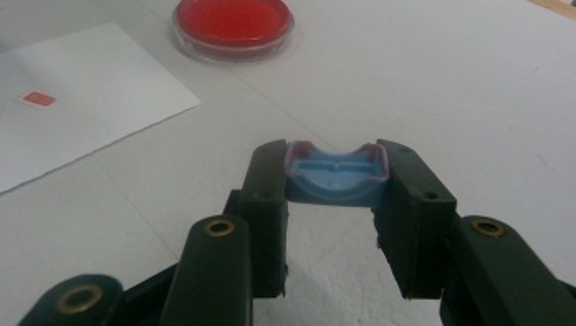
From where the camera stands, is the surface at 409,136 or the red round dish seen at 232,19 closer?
surface at 409,136
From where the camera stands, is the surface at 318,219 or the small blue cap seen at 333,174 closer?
small blue cap seen at 333,174
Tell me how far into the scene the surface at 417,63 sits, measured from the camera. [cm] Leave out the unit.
24.4
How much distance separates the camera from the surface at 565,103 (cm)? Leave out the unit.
23.1
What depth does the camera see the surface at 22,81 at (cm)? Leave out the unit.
19.7
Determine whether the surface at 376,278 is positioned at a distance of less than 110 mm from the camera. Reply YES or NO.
NO
